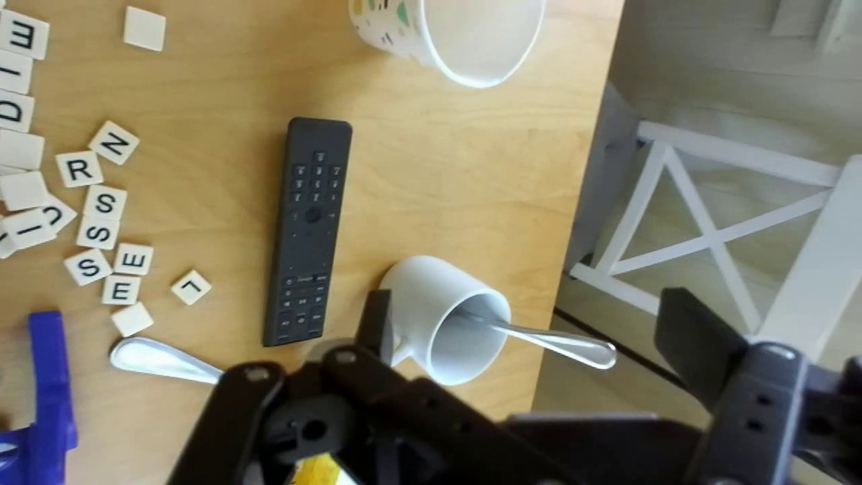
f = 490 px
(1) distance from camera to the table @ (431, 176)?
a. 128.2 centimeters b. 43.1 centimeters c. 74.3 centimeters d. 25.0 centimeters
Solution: b. 43.1 centimeters
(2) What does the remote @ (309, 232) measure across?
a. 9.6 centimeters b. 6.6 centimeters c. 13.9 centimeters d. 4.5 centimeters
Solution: d. 4.5 centimeters
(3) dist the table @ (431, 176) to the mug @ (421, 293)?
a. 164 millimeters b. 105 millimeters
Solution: b. 105 millimeters
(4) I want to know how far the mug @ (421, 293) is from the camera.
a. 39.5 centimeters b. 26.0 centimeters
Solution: a. 39.5 centimeters
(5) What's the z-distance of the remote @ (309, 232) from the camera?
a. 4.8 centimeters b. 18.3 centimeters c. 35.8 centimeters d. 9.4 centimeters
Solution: c. 35.8 centimeters
